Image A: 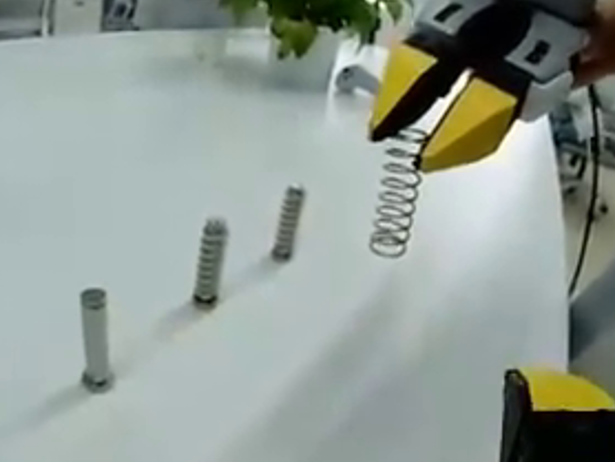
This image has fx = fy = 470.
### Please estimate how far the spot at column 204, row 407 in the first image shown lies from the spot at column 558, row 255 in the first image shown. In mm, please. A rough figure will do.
376 mm

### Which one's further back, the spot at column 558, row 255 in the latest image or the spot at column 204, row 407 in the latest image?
The spot at column 558, row 255 in the latest image

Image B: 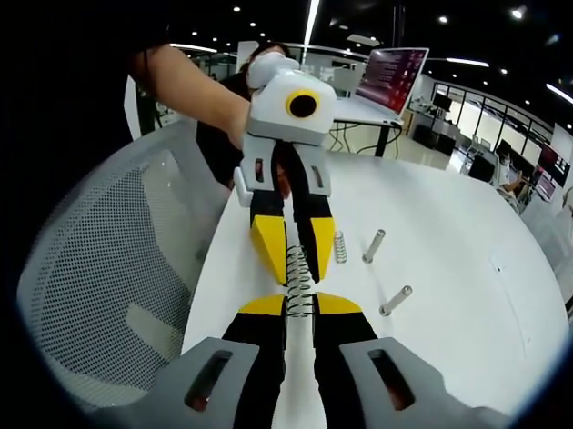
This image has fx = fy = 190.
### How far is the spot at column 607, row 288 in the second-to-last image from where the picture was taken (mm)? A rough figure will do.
341 mm

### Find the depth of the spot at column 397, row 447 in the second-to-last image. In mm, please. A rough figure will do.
212 mm

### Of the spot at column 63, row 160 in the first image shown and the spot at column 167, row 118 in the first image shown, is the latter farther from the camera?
Yep

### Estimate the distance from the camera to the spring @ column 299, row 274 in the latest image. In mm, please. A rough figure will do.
126 mm

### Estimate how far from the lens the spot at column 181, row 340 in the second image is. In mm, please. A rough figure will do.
185 mm

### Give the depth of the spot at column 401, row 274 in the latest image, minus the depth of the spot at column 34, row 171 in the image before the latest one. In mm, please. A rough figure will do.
-138 mm

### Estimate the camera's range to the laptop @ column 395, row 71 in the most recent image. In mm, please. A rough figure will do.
383 mm

